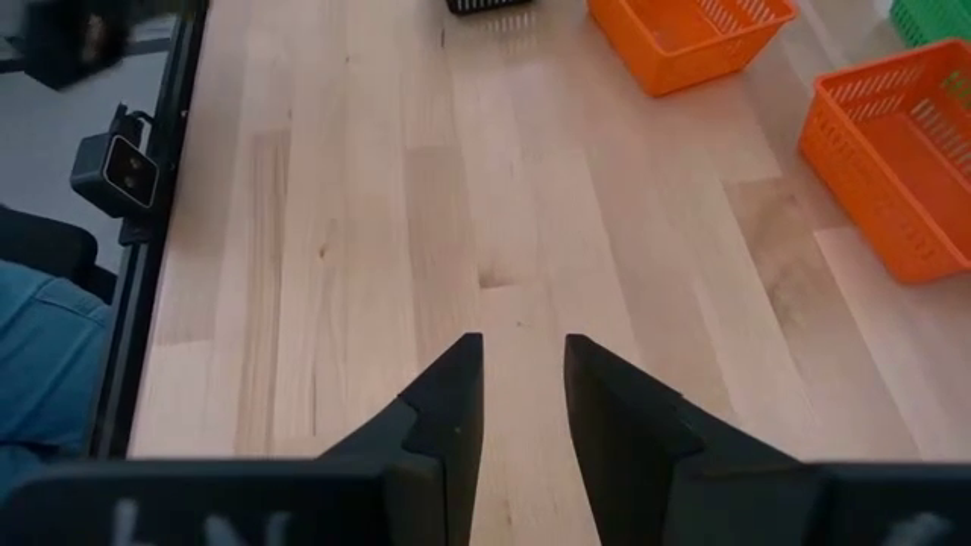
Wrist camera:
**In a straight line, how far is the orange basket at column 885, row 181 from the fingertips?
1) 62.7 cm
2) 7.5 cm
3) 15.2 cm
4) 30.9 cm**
4)

